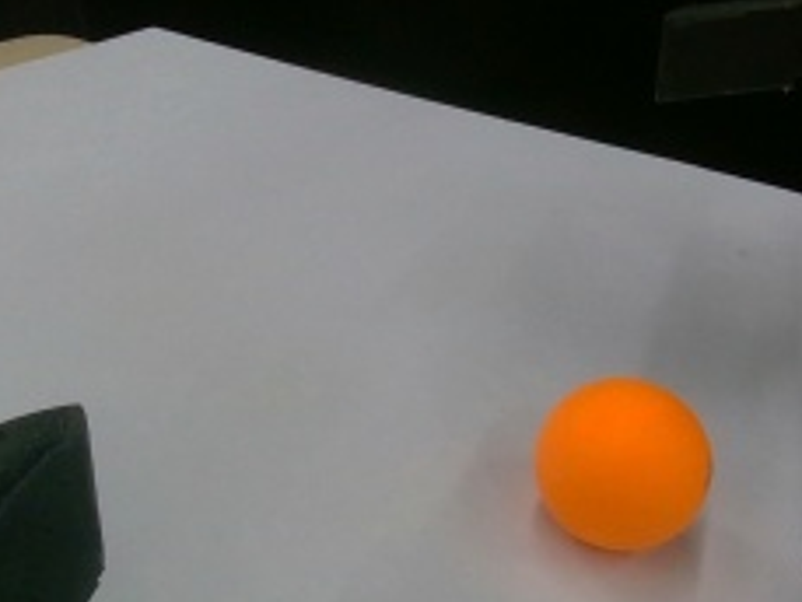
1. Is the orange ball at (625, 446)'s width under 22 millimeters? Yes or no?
No.
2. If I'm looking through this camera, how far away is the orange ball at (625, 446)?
Approx. 16 centimeters.
